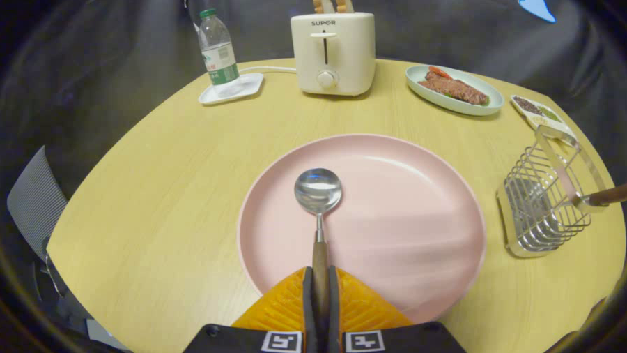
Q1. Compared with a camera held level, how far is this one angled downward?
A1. 48°

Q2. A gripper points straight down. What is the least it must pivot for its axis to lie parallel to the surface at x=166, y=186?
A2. 90°

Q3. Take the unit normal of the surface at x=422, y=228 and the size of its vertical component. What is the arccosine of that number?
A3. 3°

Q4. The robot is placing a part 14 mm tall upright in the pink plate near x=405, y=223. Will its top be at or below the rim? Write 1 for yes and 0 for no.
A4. 1

